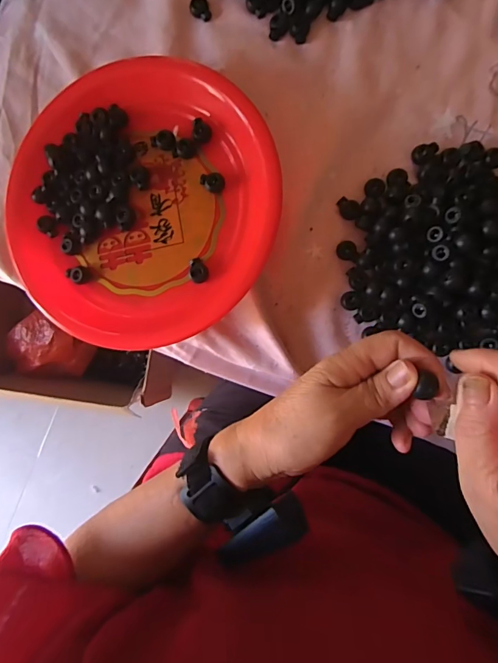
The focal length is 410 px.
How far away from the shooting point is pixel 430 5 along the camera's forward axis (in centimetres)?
37.3

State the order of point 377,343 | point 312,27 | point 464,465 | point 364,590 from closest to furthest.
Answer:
point 464,465
point 377,343
point 364,590
point 312,27

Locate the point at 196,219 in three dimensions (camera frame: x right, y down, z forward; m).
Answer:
(-0.049, -0.104, 0.375)

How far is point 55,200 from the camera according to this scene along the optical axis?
1.261 ft

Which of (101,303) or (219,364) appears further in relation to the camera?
(219,364)

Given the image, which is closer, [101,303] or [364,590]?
[364,590]

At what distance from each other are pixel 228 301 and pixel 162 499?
0.165 meters

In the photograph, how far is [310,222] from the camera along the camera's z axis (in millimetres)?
395

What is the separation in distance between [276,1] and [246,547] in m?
0.472

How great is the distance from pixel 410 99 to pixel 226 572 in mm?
431

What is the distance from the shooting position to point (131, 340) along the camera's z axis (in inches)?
14.28

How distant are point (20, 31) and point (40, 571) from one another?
49.3 centimetres

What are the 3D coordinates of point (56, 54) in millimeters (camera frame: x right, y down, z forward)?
(-194, -279, 390)

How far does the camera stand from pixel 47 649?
22.4 centimetres

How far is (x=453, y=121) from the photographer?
38.2cm

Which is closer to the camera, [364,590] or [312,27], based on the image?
[364,590]

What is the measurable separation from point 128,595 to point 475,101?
1.623ft

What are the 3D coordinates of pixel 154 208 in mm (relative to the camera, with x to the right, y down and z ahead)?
(-90, -116, 379)

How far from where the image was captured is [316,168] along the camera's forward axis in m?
0.390

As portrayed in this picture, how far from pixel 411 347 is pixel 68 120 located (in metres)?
0.365

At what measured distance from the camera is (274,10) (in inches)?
14.88

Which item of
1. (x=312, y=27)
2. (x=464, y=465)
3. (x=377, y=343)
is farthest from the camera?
(x=312, y=27)

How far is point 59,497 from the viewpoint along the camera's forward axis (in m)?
0.945
